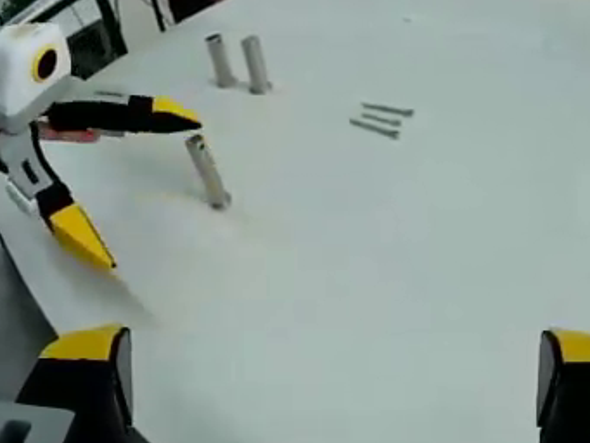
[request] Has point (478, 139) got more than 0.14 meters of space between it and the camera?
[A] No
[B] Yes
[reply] [B]
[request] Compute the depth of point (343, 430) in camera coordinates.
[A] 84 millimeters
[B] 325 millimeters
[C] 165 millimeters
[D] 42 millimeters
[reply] [C]
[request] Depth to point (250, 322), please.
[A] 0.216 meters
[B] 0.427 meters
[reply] [A]
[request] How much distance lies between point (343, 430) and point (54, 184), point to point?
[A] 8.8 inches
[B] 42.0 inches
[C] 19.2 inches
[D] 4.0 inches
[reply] [A]
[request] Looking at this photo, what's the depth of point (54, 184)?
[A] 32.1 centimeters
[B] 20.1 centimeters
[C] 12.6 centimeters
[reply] [B]
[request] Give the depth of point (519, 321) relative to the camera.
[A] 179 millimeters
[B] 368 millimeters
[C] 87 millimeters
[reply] [A]
